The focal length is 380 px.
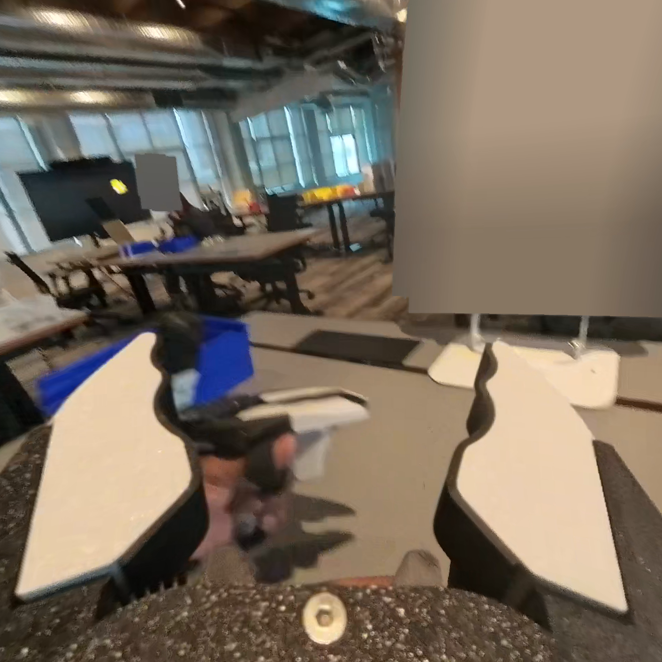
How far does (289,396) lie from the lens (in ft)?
1.049

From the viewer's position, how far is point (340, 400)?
0.296m

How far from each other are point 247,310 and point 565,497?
3703mm

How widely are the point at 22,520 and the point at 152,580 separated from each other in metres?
0.024

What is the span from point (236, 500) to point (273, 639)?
24.5 cm

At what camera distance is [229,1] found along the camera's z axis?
468.4 cm

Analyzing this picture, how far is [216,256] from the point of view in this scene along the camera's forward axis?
273.1 cm

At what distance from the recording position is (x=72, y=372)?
0.611 meters

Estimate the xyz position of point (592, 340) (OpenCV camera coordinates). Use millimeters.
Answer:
(397, 19, 587)

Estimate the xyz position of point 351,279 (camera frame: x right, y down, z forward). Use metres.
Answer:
(0.210, -0.525, 4.113)

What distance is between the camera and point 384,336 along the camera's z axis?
74.8cm

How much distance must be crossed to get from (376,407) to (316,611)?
49.4 cm

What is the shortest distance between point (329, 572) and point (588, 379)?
1.341 ft

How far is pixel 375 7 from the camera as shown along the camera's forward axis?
4583mm

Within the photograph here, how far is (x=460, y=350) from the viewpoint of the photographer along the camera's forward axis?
2.072ft

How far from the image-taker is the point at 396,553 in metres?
0.324

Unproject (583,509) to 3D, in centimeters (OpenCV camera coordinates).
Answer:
(4.4, 3.2, 6.5)
